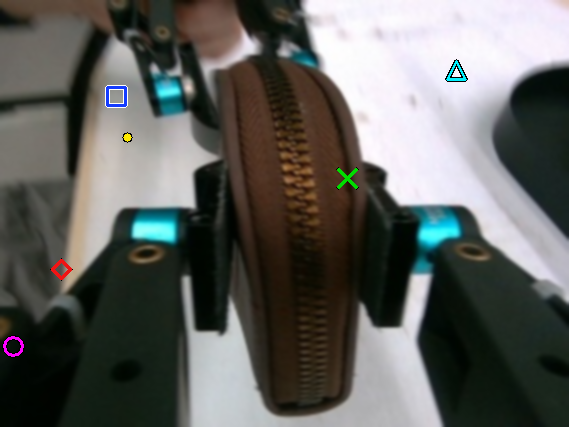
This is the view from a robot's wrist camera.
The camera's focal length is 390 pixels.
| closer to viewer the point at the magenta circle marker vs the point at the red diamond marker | The point at the magenta circle marker. |
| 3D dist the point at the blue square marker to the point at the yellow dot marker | 6.1 centimeters. |
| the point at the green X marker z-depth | 9.1 centimeters. |
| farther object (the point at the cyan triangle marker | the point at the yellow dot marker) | The point at the cyan triangle marker. |
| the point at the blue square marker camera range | 32.5 centimeters. |
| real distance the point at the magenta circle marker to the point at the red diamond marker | 30.0 centimeters. |
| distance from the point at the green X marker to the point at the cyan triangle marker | 33.1 centimeters. |
